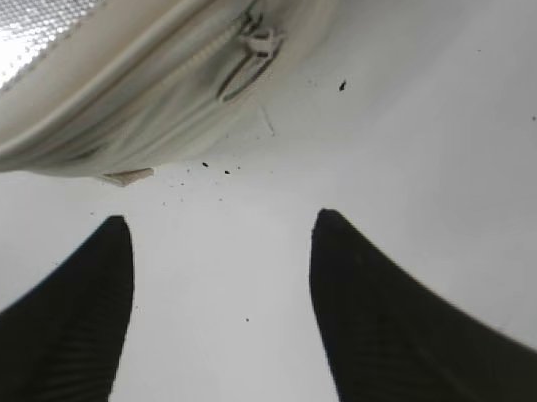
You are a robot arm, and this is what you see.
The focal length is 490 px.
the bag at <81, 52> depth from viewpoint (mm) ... 95
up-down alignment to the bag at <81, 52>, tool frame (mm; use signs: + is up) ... 51
